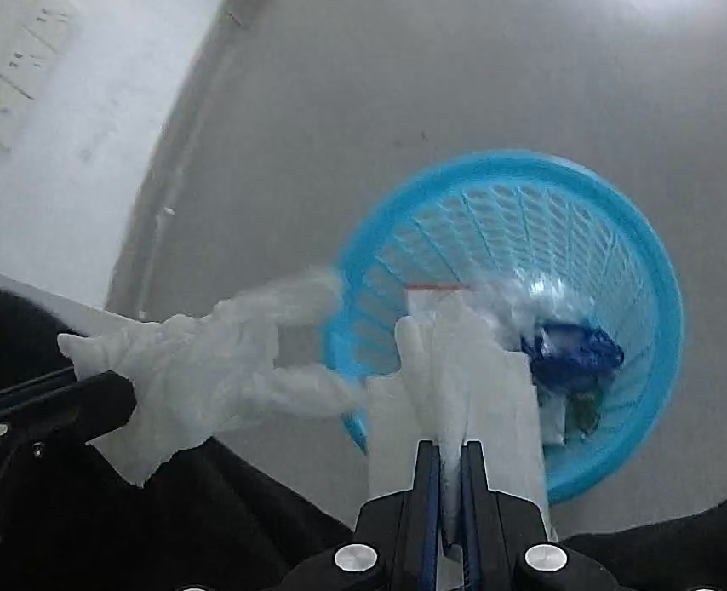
nearer of the surface at (x=586, y=311) and the surface at (x=298, y=440) - the surface at (x=586, y=311)
the surface at (x=168, y=20) depth from viewpoint - 803 mm
the surface at (x=71, y=235) camera distance - 702 mm
the surface at (x=581, y=270) distance from viewpoint - 455 mm
the surface at (x=724, y=393) z distance from camera - 455 mm
the surface at (x=566, y=25) distance to camera - 672 mm
point-to-point distance the surface at (x=71, y=235)–the surface at (x=724, y=393) - 886 mm
